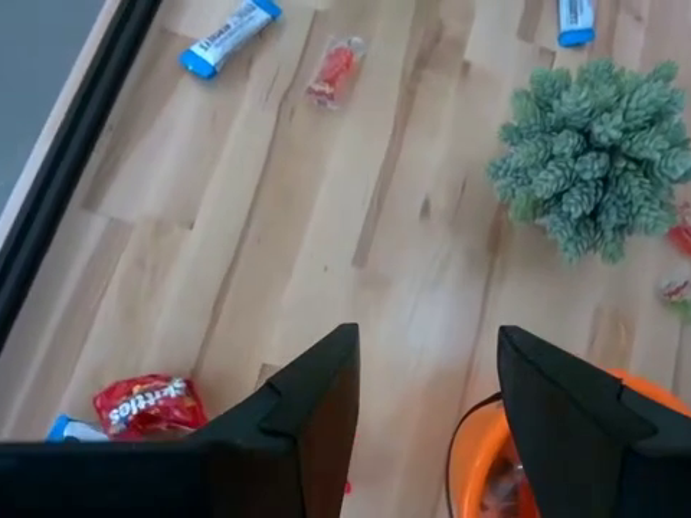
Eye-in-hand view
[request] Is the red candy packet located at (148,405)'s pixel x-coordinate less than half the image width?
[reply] yes
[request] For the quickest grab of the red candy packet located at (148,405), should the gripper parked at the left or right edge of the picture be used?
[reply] left
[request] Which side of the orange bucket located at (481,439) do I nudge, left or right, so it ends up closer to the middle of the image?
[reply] right
